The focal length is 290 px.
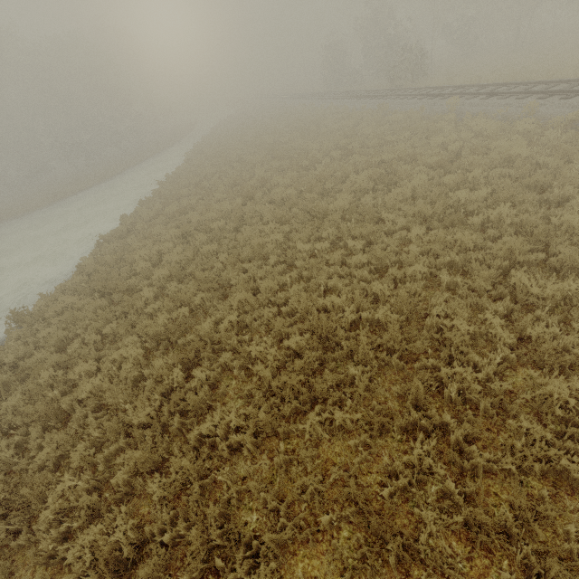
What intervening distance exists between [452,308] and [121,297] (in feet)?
32.8

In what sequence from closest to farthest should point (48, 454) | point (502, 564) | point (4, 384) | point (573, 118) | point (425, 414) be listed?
point (502, 564)
point (425, 414)
point (48, 454)
point (4, 384)
point (573, 118)

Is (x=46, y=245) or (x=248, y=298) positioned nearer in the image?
(x=248, y=298)

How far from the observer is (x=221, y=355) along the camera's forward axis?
22.8ft

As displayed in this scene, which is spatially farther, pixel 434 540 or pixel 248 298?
pixel 248 298

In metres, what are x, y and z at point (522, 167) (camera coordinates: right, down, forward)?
(7.44, -3.88, 9.24)

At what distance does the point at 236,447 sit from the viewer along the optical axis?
199 inches

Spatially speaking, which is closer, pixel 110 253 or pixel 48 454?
pixel 48 454

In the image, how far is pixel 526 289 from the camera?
567 cm

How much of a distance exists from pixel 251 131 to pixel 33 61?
3027cm

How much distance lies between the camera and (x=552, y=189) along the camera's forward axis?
820 cm

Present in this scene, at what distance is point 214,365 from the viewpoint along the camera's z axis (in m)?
6.50

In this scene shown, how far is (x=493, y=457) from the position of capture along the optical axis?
3.88 meters

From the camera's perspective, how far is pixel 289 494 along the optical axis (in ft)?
14.4

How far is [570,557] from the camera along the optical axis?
3.19 m

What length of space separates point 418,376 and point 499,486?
5.39 feet

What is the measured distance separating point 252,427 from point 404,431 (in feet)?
8.22

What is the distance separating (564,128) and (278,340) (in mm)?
13559

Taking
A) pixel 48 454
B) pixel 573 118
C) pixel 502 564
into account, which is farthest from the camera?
pixel 573 118

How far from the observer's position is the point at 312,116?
89.7 ft

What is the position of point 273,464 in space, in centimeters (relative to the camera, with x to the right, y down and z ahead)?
(-26, 288, 476)

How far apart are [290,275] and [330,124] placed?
18.2 meters

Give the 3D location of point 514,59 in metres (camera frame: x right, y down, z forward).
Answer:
(16.81, -17.21, 21.64)
